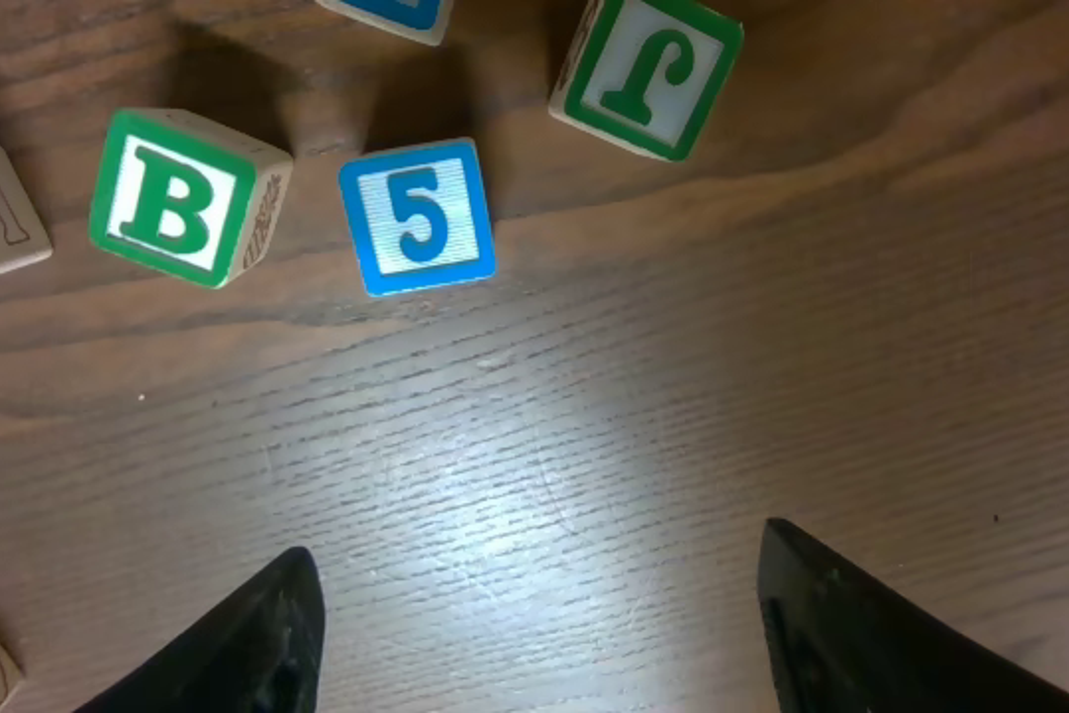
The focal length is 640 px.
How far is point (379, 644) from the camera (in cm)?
21.8
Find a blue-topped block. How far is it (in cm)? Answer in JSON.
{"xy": [414, 197], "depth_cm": 13.8}
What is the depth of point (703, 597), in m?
0.221
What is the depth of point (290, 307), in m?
0.175
